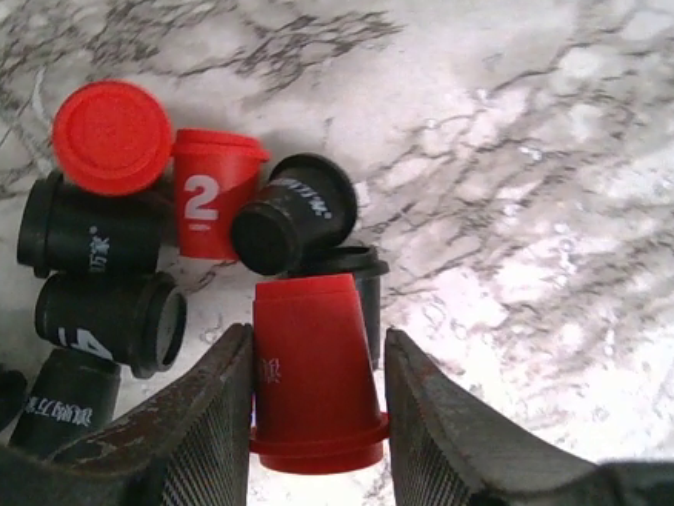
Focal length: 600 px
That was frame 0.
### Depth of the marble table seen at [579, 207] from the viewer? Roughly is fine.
~26 cm.

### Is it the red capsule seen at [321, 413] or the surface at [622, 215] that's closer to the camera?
The red capsule seen at [321, 413].

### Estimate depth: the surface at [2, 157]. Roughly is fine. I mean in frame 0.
~22 cm.

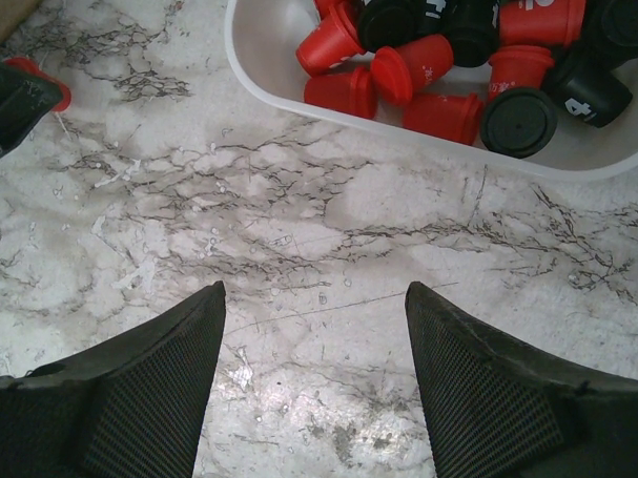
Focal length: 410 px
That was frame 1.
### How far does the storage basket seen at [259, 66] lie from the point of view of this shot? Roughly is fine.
~26 cm.

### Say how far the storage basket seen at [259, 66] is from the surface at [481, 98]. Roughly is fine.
~14 cm.

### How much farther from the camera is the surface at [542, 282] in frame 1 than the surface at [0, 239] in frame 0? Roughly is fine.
5 cm.

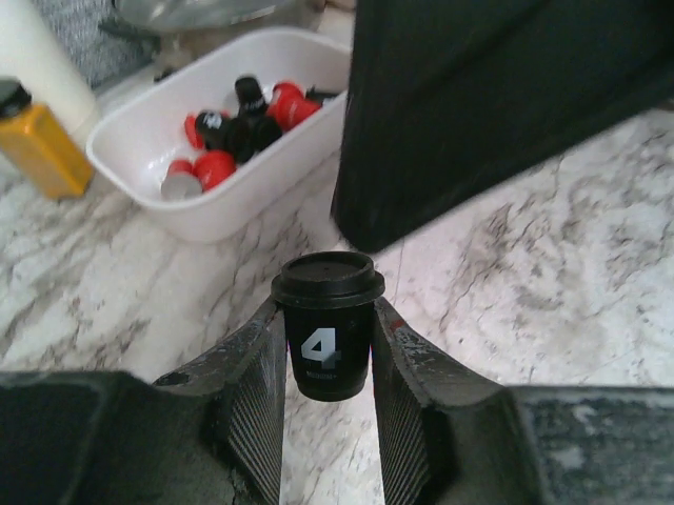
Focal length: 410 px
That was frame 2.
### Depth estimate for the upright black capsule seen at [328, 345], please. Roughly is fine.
~12 cm.

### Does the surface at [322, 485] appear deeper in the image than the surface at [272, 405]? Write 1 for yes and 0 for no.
1

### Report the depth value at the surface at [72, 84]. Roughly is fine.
~42 cm.

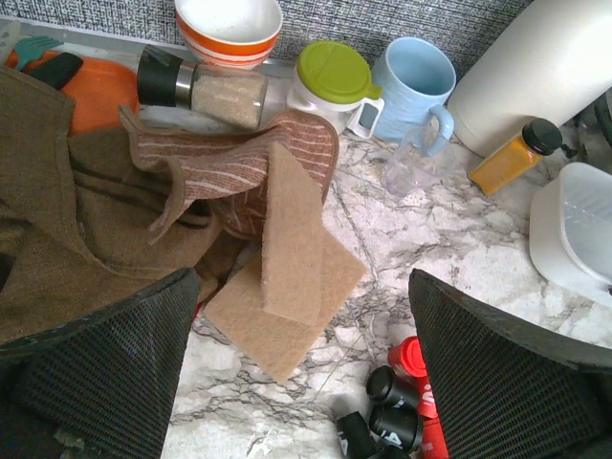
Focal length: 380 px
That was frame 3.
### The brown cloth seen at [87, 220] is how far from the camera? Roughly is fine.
~29 cm.

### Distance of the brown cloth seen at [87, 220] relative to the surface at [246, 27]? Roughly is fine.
~29 cm.

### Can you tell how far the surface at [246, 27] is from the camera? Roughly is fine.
~44 cm.

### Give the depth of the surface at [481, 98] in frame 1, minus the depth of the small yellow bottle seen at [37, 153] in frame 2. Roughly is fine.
-9 cm.

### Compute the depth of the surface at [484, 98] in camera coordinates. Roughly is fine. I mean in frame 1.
~27 cm.

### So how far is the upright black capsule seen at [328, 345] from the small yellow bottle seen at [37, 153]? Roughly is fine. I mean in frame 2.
~37 cm.

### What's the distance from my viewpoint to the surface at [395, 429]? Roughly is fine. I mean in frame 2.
~9 cm.

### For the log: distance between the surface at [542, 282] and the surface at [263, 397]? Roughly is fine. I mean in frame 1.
~21 cm.

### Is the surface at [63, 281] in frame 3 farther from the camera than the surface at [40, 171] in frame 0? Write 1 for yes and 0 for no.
1

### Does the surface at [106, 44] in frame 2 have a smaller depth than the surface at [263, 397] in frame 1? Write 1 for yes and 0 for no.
0

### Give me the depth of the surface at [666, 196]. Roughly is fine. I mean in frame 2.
~34 cm.

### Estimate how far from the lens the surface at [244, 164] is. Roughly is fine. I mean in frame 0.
~20 cm.

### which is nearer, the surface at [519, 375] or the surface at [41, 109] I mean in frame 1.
The surface at [519, 375].

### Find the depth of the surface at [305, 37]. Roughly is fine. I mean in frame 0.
~24 cm.

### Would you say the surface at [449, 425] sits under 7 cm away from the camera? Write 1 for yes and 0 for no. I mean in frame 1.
0

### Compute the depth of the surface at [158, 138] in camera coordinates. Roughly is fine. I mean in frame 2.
~41 cm.

